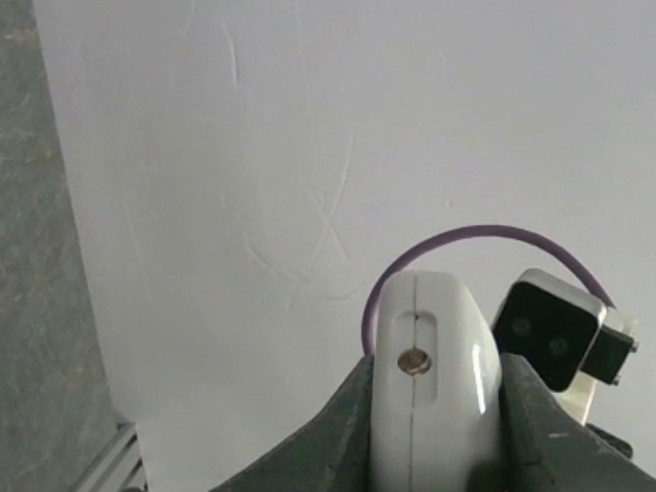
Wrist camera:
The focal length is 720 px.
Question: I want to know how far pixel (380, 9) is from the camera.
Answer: 0.732 m

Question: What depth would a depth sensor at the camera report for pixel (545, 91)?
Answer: 0.732 m

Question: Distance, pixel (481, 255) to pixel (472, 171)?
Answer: 0.092 m

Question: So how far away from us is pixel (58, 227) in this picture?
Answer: 0.689 m

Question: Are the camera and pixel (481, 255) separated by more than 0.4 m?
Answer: yes

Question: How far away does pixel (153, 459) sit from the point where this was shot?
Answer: 0.812 m

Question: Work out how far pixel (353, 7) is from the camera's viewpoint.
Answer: 0.733 m

